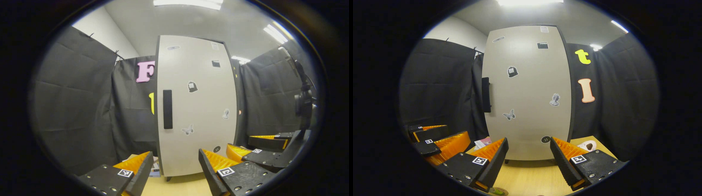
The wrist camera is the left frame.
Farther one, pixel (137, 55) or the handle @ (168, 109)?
Pixel (137, 55)
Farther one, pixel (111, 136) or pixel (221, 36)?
Pixel (221, 36)
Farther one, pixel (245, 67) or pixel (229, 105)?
Pixel (245, 67)
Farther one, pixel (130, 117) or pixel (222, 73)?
Pixel (130, 117)
